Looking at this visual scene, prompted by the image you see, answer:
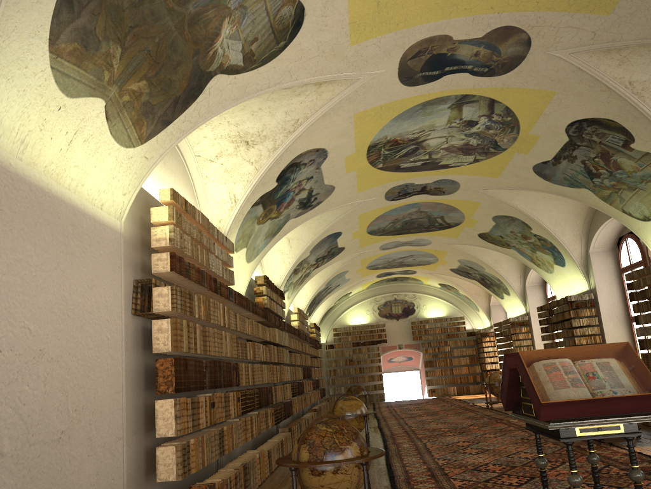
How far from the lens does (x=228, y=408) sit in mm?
10296

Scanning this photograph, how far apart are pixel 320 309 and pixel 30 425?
98.5 feet

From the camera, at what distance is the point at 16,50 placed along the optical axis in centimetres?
503

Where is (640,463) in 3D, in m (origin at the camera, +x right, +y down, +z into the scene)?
(5.23, 3.44, 9.36)

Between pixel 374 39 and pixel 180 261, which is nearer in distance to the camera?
pixel 180 261

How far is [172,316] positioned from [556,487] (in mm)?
6181

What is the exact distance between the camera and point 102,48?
600 centimetres

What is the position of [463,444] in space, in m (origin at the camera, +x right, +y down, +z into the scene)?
(3.25, 4.45, 13.30)

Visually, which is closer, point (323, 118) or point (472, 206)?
point (323, 118)

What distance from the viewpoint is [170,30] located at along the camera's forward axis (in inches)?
263

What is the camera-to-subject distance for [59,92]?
574 centimetres

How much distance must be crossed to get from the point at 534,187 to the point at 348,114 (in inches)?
301

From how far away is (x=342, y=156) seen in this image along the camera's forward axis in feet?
45.4

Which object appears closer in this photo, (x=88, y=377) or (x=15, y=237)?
(x=15, y=237)

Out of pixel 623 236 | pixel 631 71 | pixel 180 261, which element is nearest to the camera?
pixel 180 261

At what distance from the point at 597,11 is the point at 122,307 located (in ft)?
28.3

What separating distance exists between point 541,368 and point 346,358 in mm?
30993

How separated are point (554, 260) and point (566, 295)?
1.66m

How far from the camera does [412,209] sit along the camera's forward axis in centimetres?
2041

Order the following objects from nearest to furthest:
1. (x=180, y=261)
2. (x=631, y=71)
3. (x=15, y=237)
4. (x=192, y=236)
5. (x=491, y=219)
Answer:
(x=15, y=237) < (x=180, y=261) < (x=192, y=236) < (x=631, y=71) < (x=491, y=219)

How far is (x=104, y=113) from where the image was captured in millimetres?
6568

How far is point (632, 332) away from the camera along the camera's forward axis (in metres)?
18.5

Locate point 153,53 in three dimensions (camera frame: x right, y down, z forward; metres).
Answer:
(-2.05, -2.41, 6.73)
